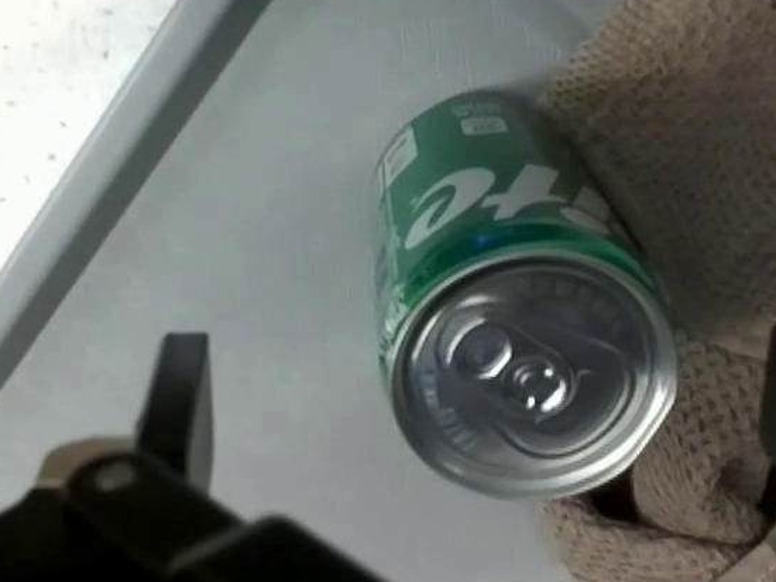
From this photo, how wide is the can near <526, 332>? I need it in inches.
2.0 inches
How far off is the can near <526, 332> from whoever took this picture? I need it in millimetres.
190 millimetres
